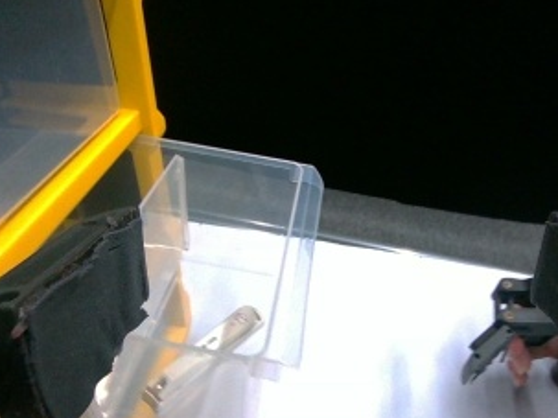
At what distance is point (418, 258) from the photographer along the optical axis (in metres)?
0.44

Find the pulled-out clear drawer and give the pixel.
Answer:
[225,256]

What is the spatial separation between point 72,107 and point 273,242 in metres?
0.13

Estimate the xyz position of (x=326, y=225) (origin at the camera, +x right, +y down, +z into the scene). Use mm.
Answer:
(158, 54, 1297)

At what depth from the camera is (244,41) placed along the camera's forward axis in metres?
1.07

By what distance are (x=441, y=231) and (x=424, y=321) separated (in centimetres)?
101.8

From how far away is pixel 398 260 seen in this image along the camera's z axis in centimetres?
43.4

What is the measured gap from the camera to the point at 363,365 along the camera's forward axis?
0.34m

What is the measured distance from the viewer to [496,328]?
237 mm

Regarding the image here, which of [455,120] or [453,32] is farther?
[455,120]

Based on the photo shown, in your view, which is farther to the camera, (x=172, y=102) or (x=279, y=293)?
(x=172, y=102)

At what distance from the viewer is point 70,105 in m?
0.17

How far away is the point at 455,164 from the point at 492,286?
890 millimetres

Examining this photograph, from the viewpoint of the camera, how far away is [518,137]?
1115mm

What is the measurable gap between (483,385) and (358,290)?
0.14m

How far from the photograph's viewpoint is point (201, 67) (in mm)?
1138

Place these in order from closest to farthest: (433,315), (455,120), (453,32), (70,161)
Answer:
(70,161)
(433,315)
(453,32)
(455,120)

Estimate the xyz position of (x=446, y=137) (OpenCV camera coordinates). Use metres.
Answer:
(0.498, -0.213, 1.155)
